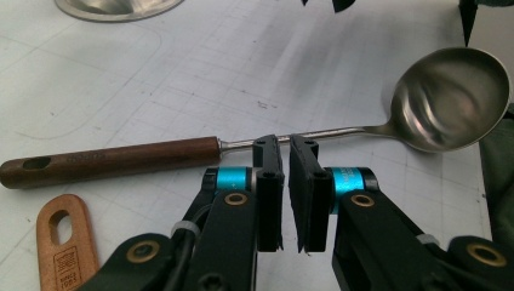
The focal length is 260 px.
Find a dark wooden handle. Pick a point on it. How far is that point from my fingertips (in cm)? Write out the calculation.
Where the fingertips would meet: at (280, 160), depth ≈ 11.2 cm
Dark wooden handle: at (64, 167), depth ≈ 15.1 cm
Ahead = object depth - fingertip depth = 15.1 - 11.2 = 3.9 cm
Right of the fingertips ≈ -12.1 cm
Down from the fingertips ≈ 0.7 cm
Total distance = √(ahead² + right² + down²) = √(3.9² + (-12.1)² + 0.7²) = 12.7 cm
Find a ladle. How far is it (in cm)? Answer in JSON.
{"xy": [452, 91], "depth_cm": 17.3}
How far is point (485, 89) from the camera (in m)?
0.157
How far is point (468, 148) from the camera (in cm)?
19.1
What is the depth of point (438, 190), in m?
0.170
